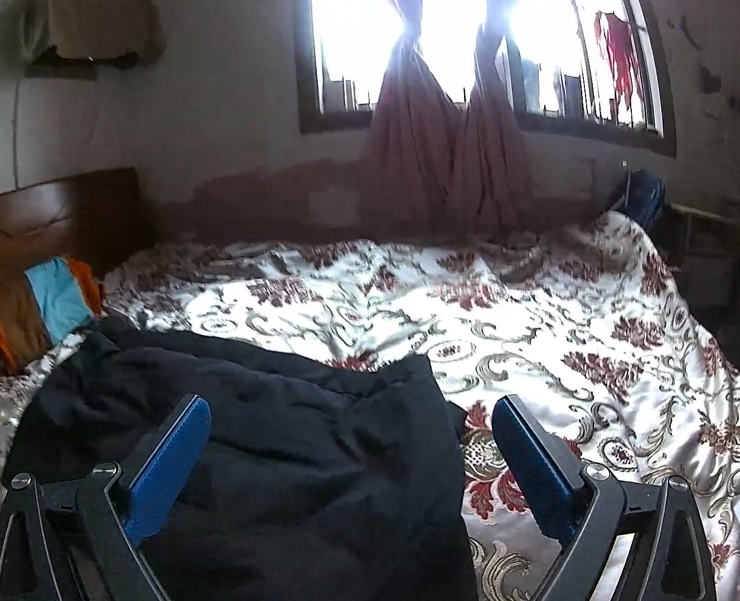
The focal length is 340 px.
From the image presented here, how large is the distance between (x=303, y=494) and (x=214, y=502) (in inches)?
2.93

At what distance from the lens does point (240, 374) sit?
0.33m

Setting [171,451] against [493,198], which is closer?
[171,451]

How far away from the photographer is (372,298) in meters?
0.78

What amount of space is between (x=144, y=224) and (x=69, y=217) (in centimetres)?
44.8

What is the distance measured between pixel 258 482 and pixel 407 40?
4.736ft

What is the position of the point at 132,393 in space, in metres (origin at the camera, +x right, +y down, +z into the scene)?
(-0.252, 0.099, 0.293)

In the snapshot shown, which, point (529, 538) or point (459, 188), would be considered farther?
point (459, 188)

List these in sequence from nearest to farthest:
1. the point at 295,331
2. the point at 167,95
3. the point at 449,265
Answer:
1. the point at 295,331
2. the point at 449,265
3. the point at 167,95

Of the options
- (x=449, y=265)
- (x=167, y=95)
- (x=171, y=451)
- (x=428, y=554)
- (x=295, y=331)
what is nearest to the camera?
(x=171, y=451)

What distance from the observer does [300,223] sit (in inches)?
53.75

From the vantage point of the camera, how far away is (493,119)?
42.66 inches

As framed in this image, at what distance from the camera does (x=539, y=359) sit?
472mm

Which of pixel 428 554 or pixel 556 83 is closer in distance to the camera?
pixel 428 554

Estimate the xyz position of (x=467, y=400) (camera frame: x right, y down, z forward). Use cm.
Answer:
(12.1, 12.2, 40.0)

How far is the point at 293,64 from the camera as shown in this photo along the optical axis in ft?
3.68

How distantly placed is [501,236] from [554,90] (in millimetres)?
698

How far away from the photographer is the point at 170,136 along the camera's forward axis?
1243 millimetres

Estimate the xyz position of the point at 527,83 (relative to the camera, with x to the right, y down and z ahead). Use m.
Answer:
(0.647, -0.865, 1.068)

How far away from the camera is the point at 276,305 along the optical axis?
0.70 meters

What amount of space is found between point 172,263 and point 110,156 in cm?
64.4

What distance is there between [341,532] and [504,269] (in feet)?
2.81

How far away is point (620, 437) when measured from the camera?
0.33 metres
